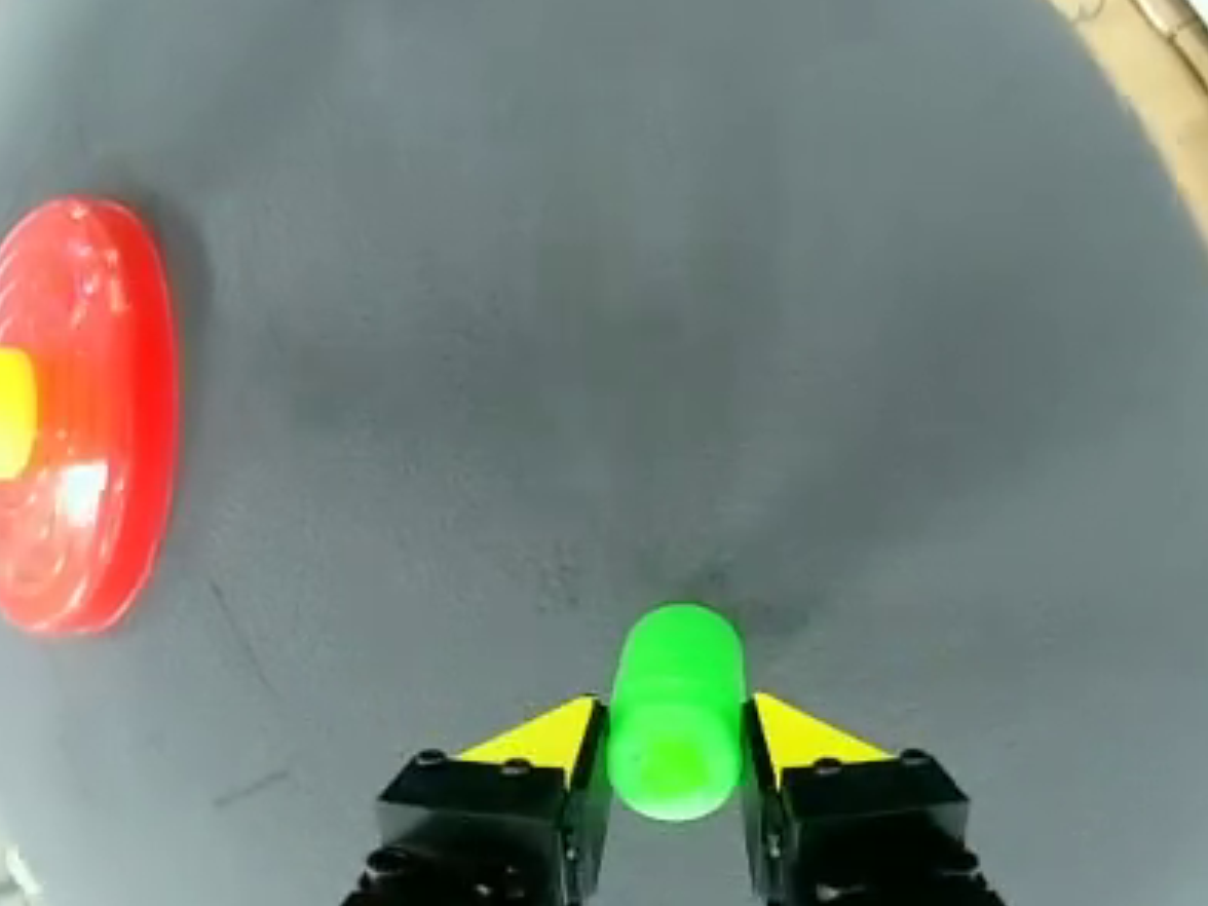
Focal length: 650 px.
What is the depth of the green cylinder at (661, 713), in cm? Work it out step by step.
Actual size ≈ 2.3 cm
Edges: (608, 713), (744, 713)
Size in pixels = 744 - 608 = 136 px
Distance from the camera = focal length * actual size / size in pixels = 650 * 2.3 / 136 = 11.0 cm
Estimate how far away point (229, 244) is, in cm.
16.2
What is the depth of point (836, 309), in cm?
15.6
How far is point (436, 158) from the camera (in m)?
0.158
